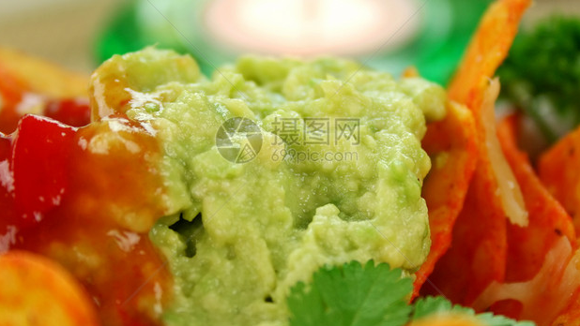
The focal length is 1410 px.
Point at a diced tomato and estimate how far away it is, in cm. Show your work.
Pixel: (39, 165)
Opposite edges: (33, 222), (45, 117)
Apparent size = √((45 − 33)² + (222 − 117)²) = 106 px
True size ≈ 1.6 cm
Depth = focal length × true size ÷ apparent size = 1410 × 1.6 ÷ 106 = 21.3 cm
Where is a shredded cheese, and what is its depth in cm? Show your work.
Pixel: (500, 162)
Opposite edges: (487, 83), (519, 226)
Apparent size = √((519 − 487)² + (226 − 83)²) = 147 px
True size ≈ 2.5 cm
Depth = focal length × true size ÷ apparent size = 1410 × 2.5 ÷ 147 = 24.0 cm
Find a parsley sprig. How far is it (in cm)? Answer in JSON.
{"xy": [370, 320], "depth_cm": 20.2}
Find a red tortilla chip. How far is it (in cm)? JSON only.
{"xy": [483, 188], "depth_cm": 23.6}
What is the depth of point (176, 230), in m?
0.213
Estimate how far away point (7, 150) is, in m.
0.211
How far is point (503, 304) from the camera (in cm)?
23.1
